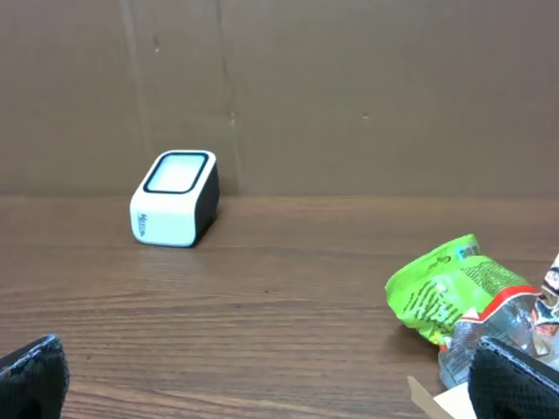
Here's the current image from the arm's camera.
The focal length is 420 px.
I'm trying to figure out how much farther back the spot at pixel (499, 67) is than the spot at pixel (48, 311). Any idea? 11.0cm
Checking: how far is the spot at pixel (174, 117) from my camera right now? 62.8cm
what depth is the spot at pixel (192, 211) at 49.9cm
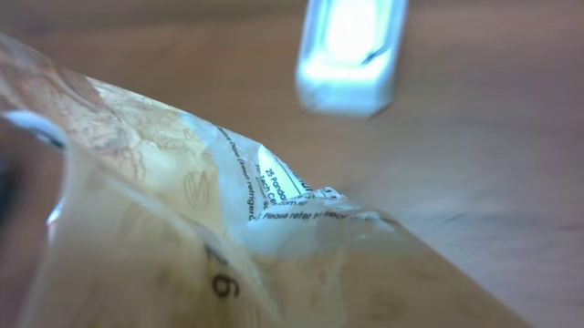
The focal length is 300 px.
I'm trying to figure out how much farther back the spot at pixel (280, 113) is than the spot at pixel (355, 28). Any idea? 8.4cm
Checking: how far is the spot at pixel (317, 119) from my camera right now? 36.3cm
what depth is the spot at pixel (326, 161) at 34.1cm
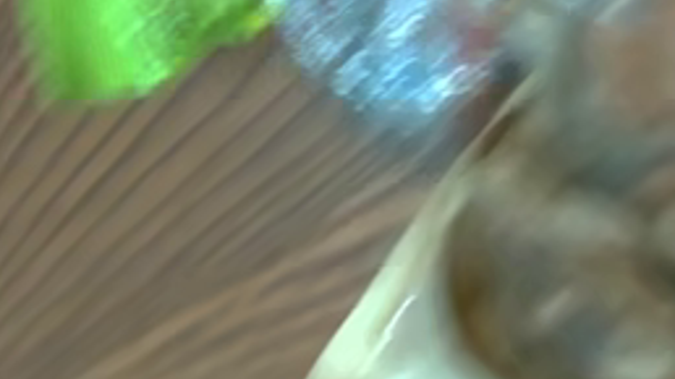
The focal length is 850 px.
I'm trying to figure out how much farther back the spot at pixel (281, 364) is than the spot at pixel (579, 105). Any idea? 7.9cm
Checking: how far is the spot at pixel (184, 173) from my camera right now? 27.4cm
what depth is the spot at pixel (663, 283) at 21.0cm
